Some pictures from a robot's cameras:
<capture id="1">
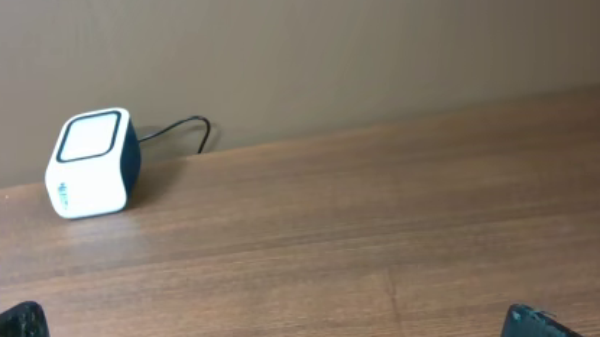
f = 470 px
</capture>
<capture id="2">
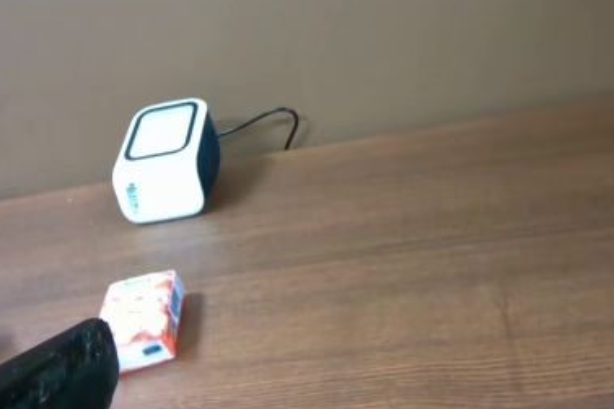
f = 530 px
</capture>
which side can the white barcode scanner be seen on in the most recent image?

left

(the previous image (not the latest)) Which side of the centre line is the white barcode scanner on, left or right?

left

